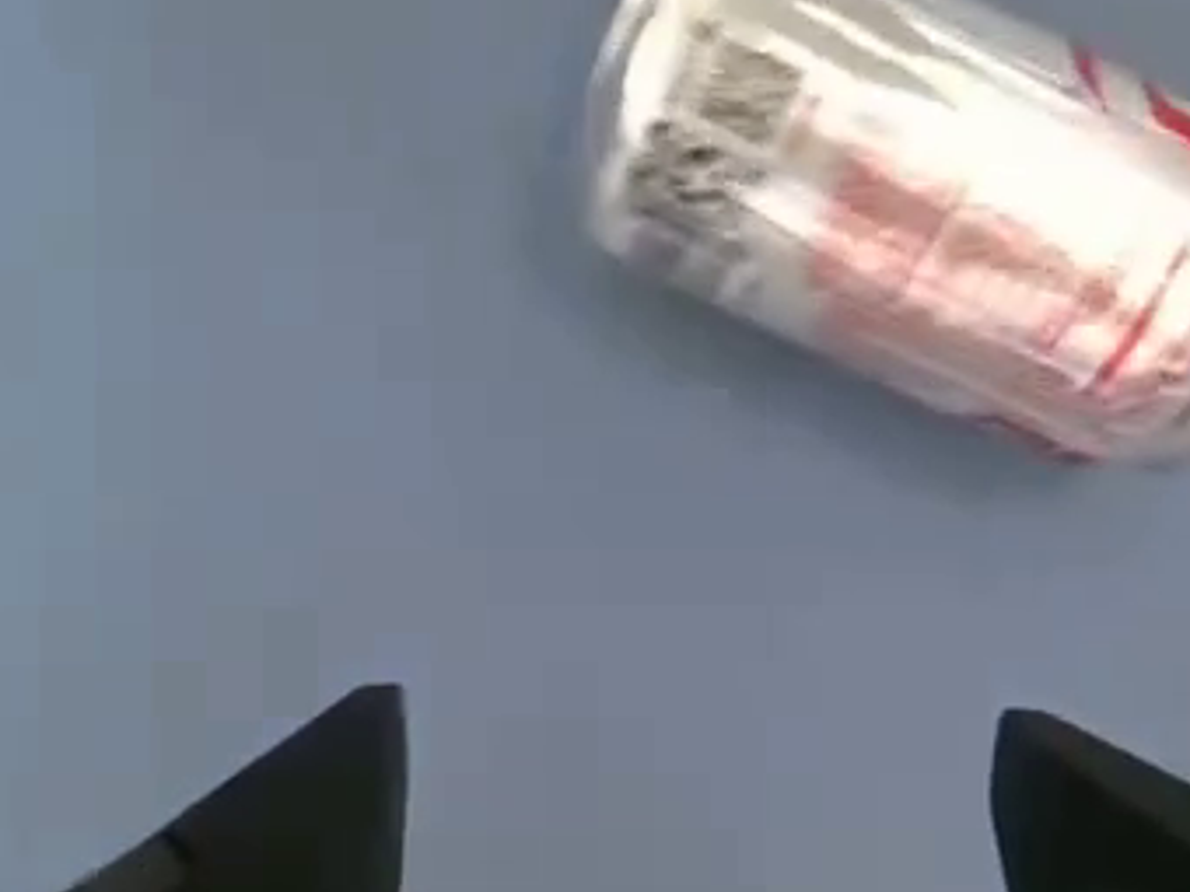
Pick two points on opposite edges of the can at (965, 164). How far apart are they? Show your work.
True span ~ 6.2 cm
Edge pixels: (866, 375), (1031, 27)
Span in the image = sqrt((1031 - 866)**2 + (375 - 27)**2) = 385 px
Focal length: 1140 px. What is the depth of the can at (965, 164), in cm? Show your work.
Depth = focal length * true span / span in the image = 1140 * 6.2 / 385 = 18.4 cm
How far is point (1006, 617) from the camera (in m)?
0.241
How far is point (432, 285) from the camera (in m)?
0.236
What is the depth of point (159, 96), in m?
0.233
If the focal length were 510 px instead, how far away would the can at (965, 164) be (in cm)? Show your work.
Depth = focal length * true span / span in the image = 510 * 6.2 / 385 = 8.2 cm
